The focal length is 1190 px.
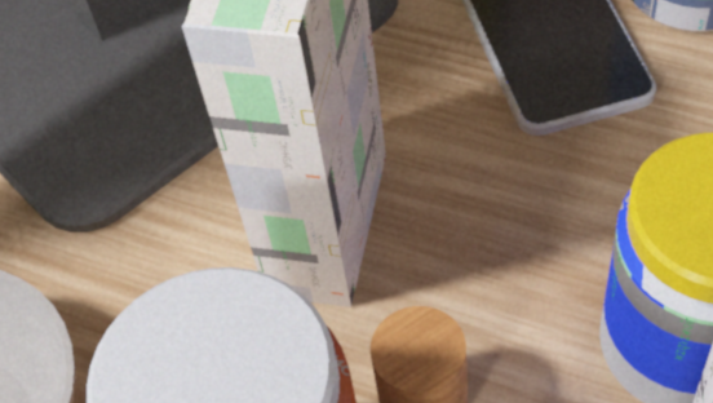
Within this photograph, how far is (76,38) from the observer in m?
0.618

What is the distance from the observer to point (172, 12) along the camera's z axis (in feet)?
2.044

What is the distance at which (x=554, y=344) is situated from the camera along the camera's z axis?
0.504m

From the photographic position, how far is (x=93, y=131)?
1.909 ft

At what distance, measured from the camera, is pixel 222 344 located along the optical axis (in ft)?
1.215

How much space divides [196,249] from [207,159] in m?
0.052

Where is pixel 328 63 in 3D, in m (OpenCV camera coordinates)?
(-0.010, -0.049, 0.427)

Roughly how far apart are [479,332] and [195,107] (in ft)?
0.599

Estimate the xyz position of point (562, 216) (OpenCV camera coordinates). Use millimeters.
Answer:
(95, 7, 541)

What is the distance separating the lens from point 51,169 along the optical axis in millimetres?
571

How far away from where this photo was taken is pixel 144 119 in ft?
1.914

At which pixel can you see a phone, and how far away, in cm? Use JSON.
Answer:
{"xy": [545, 21], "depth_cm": 59.9}

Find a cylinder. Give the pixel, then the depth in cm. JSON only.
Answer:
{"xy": [420, 373], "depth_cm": 44.8}

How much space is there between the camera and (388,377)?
1.470 feet
